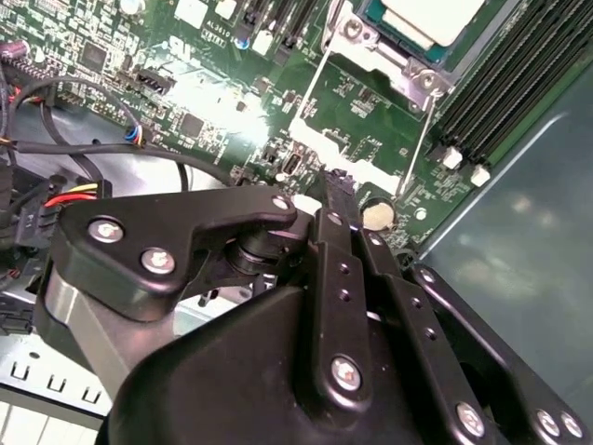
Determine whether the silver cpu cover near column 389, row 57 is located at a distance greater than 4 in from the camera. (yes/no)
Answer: Yes
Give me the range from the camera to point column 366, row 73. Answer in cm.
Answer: About 19.1 cm
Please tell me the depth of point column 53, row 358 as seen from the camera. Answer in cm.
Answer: About 18.6 cm
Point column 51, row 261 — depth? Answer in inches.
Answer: About 2.9 in
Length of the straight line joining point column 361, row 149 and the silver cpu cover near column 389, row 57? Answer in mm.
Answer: About 52 mm
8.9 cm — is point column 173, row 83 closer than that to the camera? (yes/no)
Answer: No
